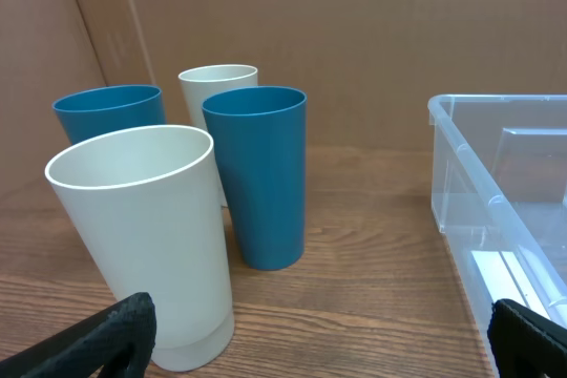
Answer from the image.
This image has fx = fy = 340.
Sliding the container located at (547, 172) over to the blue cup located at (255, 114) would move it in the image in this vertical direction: up.
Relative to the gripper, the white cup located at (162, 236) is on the left.
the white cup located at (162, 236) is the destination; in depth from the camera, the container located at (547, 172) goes closer
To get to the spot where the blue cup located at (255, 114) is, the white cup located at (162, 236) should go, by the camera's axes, 3.9 cm to the right, 8.2 cm up and 6.6 cm forward.
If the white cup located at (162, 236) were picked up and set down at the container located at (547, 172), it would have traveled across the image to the right.
